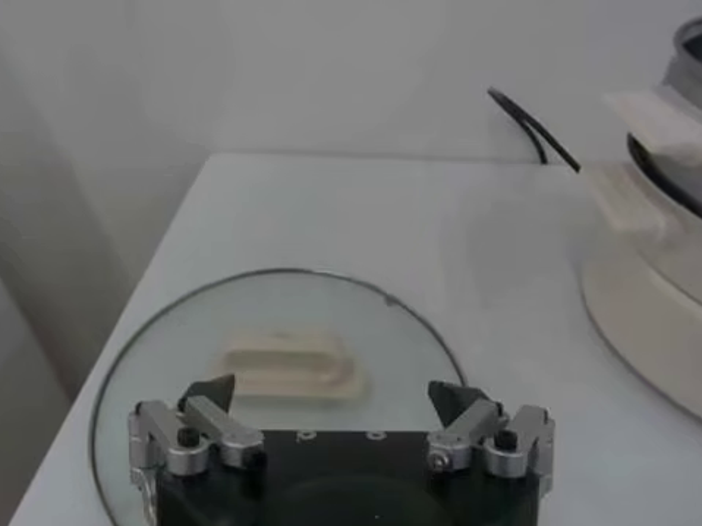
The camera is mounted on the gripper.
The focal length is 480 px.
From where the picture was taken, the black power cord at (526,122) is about 22 in away.
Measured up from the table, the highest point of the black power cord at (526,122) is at 4 in.
